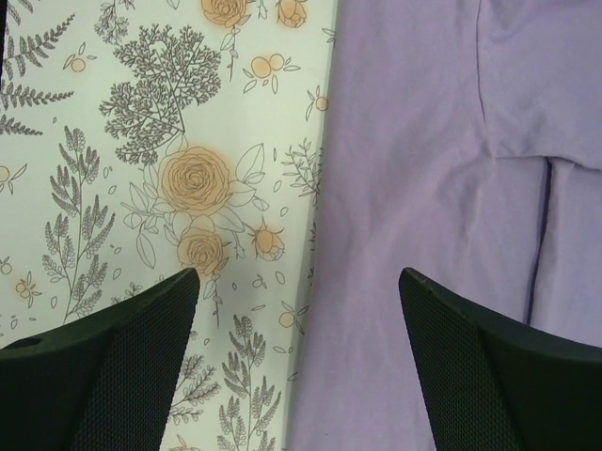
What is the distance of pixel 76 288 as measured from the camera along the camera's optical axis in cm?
20.6

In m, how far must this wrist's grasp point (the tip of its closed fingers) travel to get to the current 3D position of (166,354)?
0.057

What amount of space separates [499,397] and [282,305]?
155 millimetres

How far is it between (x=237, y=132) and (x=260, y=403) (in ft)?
0.528

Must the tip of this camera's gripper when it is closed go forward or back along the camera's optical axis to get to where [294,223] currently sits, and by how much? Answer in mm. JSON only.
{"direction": "forward", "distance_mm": 72}

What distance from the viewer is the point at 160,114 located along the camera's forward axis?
8.30 inches

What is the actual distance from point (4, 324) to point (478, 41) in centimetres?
32.8

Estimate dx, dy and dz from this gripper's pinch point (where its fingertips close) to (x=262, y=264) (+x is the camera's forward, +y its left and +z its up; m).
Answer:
(0.070, 0.021, -0.001)

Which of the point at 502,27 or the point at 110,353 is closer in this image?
the point at 110,353

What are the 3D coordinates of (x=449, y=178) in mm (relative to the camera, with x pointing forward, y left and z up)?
(232, -93, 32)

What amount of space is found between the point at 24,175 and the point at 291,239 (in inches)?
5.99

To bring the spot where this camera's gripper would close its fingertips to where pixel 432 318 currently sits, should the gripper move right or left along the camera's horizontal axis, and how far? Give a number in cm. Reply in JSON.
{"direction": "right", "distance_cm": 4.2}

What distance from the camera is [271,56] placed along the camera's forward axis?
0.718 ft

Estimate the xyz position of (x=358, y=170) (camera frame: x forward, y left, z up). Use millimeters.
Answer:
(225, -35, 36)

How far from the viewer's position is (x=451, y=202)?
0.232 meters

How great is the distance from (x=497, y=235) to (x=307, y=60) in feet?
0.531

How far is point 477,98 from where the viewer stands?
0.234 metres

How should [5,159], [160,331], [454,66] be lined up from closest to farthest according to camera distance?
[160,331]
[5,159]
[454,66]

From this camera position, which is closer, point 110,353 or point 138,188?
point 110,353

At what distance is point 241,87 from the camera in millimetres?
217

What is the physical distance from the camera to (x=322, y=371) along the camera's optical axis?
0.727ft

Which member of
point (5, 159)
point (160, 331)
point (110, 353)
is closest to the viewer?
point (110, 353)

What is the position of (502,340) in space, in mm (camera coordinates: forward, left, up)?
(77, -42, -23)

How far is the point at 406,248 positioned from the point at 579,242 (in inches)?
4.65

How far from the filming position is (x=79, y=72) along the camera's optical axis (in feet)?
0.672

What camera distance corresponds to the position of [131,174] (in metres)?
0.209

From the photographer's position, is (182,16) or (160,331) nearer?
(160,331)
